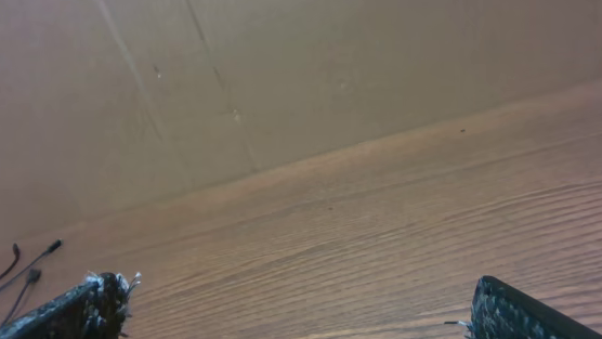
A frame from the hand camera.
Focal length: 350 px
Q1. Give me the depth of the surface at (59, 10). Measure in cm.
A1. Depth: 55.8 cm.

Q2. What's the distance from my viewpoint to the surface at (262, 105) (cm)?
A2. It's about 60.6 cm away.

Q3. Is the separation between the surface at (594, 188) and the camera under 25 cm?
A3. Nope

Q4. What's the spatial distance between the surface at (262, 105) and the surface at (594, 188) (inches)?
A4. It comes to 18.2 in.

